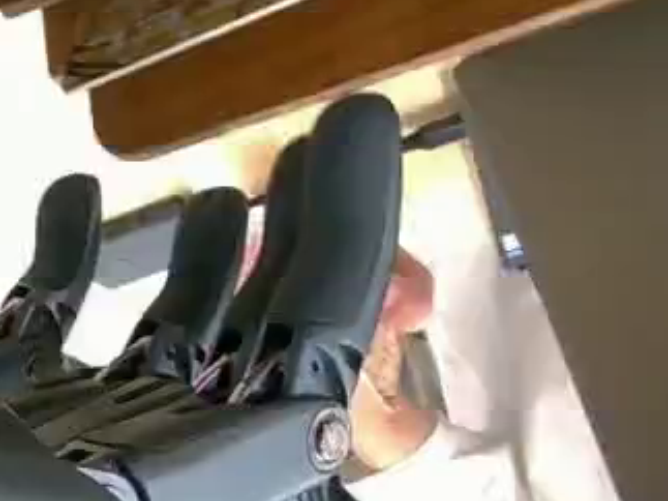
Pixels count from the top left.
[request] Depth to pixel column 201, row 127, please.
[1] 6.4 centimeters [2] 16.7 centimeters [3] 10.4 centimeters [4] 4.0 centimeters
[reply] [2] 16.7 centimeters
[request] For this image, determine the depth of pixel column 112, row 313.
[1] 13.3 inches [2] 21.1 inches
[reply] [2] 21.1 inches
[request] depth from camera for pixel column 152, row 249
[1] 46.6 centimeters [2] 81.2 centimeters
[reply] [1] 46.6 centimeters
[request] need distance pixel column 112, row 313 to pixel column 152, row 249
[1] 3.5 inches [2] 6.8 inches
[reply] [1] 3.5 inches
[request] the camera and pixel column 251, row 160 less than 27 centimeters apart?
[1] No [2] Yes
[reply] [1] No
